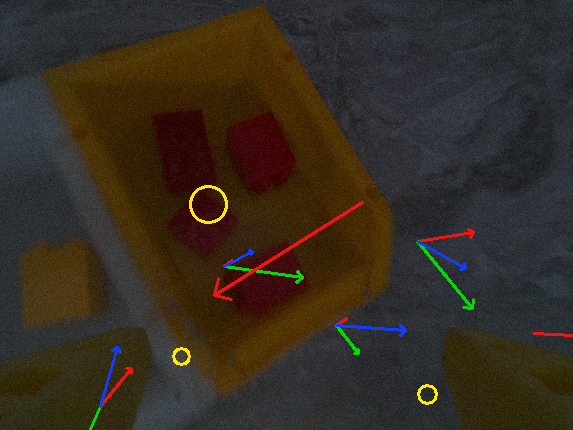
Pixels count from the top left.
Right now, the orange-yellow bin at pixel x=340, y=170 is 4.6 inches from the gripper tips.
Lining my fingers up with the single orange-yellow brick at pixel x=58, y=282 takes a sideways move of 4.9 inches left.
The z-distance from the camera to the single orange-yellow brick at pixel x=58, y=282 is 7.2 inches.
